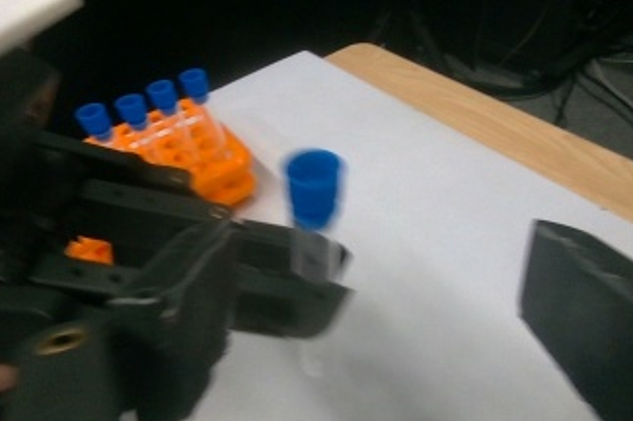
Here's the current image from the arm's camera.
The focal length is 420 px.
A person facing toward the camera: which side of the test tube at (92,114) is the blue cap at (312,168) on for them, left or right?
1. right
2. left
2. left

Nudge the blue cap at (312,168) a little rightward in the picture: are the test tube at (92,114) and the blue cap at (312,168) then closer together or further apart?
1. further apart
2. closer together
1. further apart

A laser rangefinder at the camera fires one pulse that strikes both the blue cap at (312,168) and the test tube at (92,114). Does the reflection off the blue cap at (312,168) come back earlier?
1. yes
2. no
1. yes

